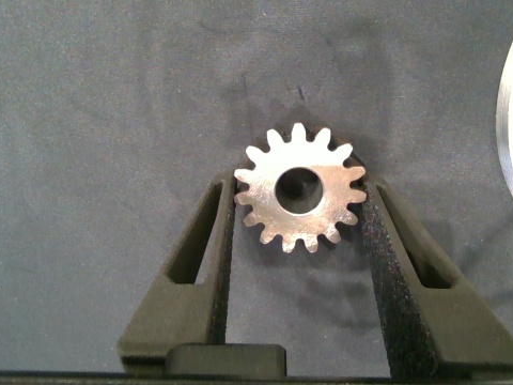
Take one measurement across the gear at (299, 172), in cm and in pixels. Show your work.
Real span ~ 3.9 cm
Opposite edges: (297, 123), (302, 239)
Span in pixels = sqrt((302 - 297)**2 + (239 - 123)**2) = 116 px
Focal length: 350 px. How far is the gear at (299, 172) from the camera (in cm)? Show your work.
Depth = focal length * real span / span in pixels = 350 * 3.9 / 116 = 11.8 cm
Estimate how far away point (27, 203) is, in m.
0.142
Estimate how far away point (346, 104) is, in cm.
12.5
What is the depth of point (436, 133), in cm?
12.5
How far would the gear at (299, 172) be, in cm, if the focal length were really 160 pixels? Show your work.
Depth = focal length * real span / span in pixels = 160 * 3.9 / 116 = 5.4 cm
